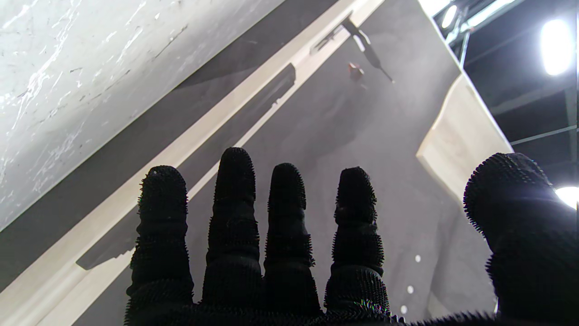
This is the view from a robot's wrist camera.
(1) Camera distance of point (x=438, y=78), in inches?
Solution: About 36.8 in
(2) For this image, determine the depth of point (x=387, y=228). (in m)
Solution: About 0.696 m
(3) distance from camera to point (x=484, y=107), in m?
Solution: About 1.082 m
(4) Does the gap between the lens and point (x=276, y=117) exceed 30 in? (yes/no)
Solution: No
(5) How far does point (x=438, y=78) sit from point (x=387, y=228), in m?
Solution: About 0.637 m
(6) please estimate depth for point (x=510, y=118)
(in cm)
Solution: About 280.7 cm
